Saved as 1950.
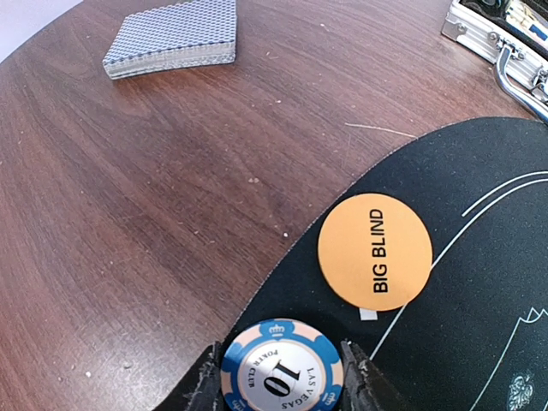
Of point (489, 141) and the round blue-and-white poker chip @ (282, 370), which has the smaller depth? The round blue-and-white poker chip @ (282, 370).
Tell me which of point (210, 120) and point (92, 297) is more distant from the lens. Point (210, 120).
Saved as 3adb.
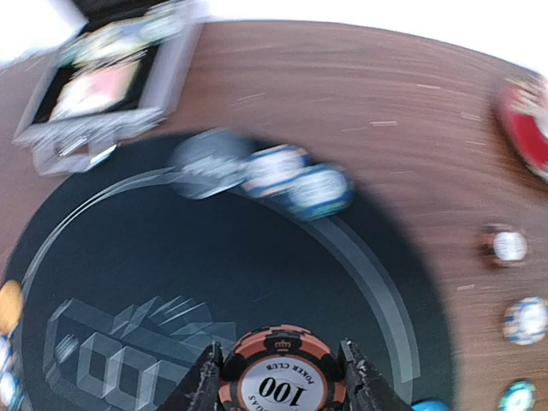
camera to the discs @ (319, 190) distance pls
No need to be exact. 23 centimeters.
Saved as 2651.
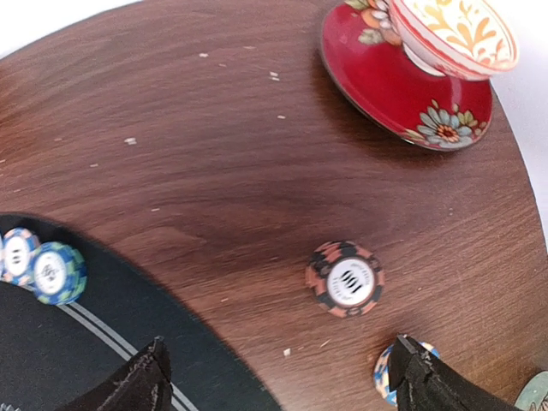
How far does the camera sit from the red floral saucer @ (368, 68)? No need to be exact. 20 centimeters.
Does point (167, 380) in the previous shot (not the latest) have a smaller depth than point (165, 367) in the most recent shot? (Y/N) N.
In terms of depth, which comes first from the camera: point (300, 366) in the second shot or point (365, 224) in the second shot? Point (300, 366) in the second shot.
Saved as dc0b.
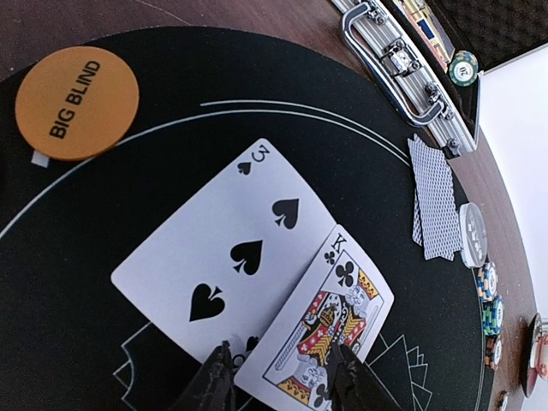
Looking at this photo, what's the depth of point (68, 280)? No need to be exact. 7 centimeters.
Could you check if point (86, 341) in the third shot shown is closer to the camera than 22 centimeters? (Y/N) Y.
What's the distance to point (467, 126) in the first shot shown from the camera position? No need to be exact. 14 centimeters.
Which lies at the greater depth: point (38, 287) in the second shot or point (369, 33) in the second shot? Point (369, 33) in the second shot.
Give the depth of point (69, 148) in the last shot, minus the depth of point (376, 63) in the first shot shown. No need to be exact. -9 centimeters.
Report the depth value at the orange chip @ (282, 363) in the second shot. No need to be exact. 7 centimeters.
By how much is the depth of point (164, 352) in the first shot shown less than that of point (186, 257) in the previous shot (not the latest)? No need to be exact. 7 centimeters.
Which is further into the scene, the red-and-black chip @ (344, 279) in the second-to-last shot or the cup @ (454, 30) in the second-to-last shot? The cup.
